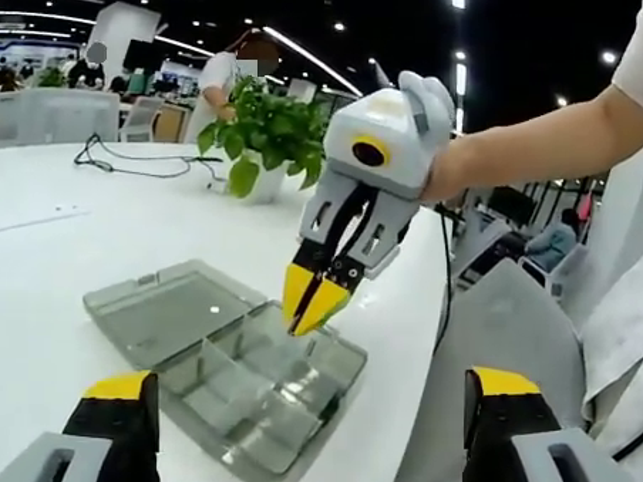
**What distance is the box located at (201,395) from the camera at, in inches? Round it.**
around 8 inches

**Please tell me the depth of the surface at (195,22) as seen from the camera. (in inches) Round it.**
around 161 inches

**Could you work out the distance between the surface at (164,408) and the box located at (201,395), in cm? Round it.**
around 4 centimeters

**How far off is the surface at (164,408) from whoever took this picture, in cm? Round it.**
around 18 centimeters

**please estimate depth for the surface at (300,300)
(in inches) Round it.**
around 8 inches

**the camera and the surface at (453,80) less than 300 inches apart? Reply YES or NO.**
YES

